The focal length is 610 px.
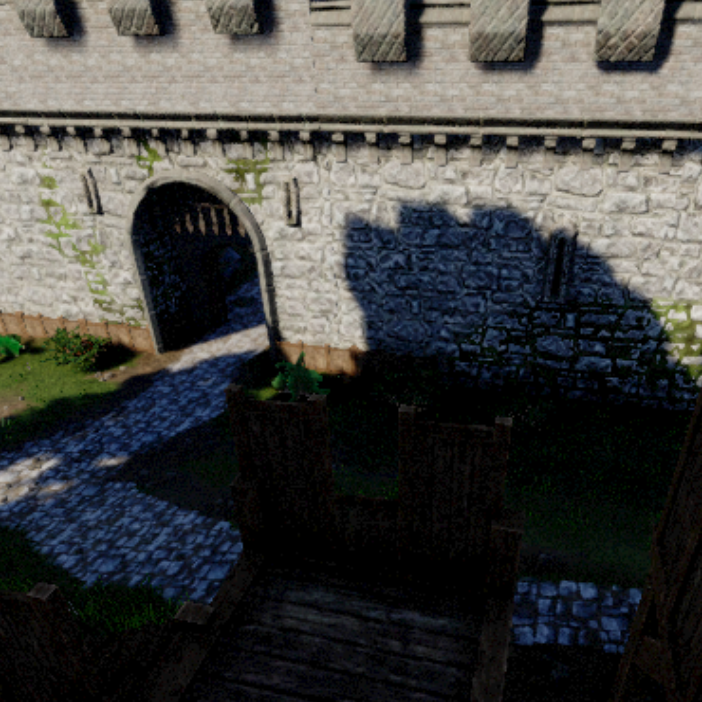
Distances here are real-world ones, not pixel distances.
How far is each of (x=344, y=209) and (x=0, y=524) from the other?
1317 cm

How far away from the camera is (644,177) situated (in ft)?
55.2

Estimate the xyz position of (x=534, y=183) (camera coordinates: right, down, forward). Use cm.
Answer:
(526, -460, 1782)

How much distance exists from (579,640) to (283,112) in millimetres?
15936

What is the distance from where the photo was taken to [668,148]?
633 inches

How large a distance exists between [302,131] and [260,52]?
2193mm

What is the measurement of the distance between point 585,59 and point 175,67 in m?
11.4

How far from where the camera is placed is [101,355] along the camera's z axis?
2472cm

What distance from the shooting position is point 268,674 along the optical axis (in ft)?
19.1

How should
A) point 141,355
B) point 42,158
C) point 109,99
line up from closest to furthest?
point 109,99 → point 42,158 → point 141,355

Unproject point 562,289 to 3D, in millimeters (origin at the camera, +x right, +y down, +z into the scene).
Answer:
(6500, -1755, 18601)

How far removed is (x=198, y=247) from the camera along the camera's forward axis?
25236 mm

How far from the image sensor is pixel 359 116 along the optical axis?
18147mm

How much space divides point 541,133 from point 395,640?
14621 millimetres

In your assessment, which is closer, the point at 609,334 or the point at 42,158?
the point at 609,334

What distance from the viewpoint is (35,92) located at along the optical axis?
2114 centimetres

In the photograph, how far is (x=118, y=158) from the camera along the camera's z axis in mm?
21762

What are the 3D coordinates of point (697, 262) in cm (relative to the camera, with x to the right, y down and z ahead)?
(989, -240, 1719)

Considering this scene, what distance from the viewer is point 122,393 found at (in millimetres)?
21870

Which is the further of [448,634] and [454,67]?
[454,67]

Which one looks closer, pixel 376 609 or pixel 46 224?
pixel 376 609

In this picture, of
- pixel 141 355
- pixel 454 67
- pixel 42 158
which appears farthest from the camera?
pixel 141 355

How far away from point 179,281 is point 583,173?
15941mm
